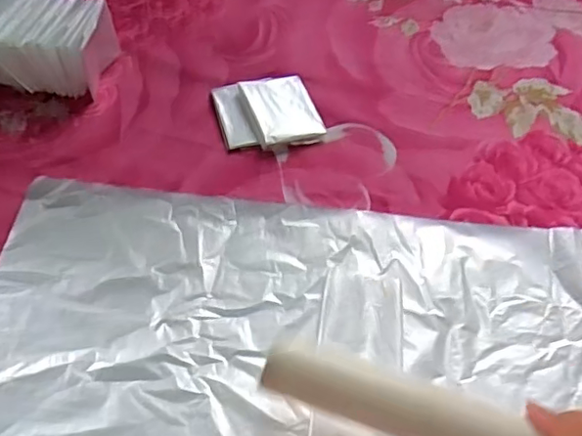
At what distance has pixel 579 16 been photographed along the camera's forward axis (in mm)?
682

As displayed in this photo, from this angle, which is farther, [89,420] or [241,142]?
[241,142]

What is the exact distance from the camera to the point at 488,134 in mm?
565

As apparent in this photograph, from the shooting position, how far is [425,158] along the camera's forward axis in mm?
541

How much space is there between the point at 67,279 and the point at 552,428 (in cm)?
35.2

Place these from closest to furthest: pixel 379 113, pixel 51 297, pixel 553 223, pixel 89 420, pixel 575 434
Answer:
pixel 575 434
pixel 89 420
pixel 51 297
pixel 553 223
pixel 379 113

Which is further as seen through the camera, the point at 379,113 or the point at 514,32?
the point at 514,32

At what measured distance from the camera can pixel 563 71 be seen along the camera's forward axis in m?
0.62

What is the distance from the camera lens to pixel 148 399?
0.39 meters

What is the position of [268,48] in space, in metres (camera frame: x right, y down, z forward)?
(-0.025, -0.186, 0.633)

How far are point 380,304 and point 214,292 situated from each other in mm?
128

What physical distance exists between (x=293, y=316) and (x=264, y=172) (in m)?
0.15

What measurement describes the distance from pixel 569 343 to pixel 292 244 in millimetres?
223

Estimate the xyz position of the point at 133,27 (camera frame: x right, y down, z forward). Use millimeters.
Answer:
(-175, -211, 641)

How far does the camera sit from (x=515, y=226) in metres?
0.50

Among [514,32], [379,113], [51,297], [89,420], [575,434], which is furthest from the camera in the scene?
[514,32]

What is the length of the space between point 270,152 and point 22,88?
0.26 metres

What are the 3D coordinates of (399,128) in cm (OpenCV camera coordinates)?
(10.6, -8.7, 56.4)

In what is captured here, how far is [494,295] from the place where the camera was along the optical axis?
1.487 ft

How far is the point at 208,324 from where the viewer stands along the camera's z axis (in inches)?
16.80

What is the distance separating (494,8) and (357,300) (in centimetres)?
44.3

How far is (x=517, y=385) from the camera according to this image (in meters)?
0.41

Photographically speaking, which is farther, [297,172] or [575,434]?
[297,172]
